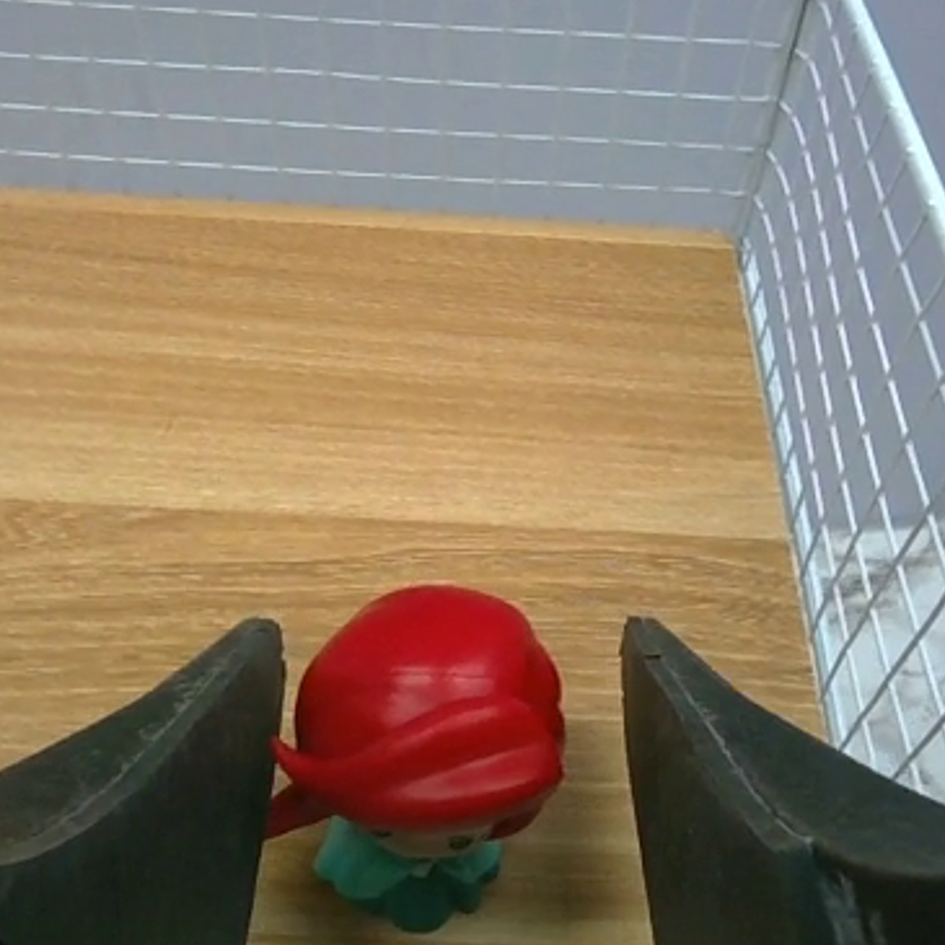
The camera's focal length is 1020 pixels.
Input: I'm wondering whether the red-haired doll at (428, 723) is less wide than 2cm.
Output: No.
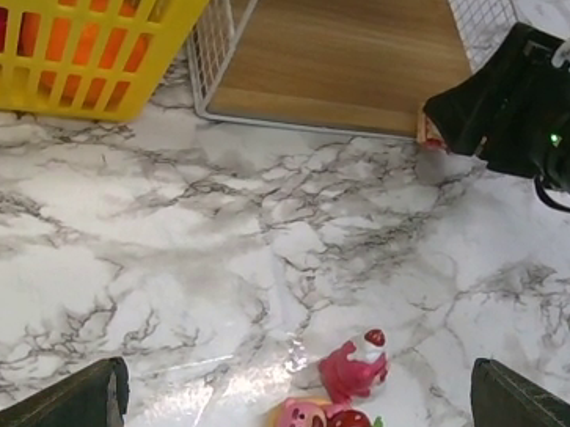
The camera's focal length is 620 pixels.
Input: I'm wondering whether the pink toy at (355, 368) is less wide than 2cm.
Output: No.
